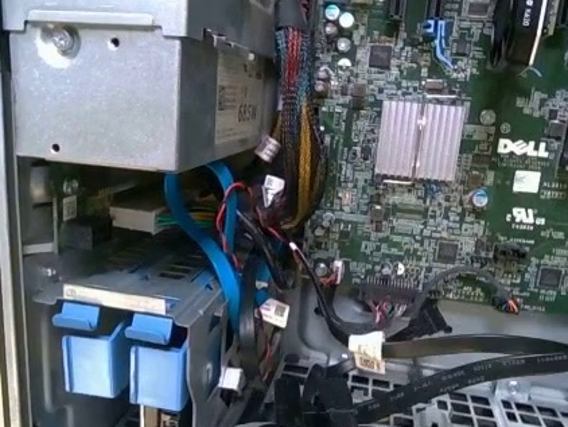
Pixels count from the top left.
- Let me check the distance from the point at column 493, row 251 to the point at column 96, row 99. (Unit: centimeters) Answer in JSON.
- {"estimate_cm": 23.0}
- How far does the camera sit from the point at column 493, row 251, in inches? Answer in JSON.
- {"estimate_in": 12.0}
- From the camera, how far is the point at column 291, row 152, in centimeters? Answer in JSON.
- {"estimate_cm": 23.9}
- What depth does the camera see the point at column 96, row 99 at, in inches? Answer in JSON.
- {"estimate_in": 7.0}
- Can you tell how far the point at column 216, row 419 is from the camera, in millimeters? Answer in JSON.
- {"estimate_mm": 251}
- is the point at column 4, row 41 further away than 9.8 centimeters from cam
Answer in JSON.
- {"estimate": true}
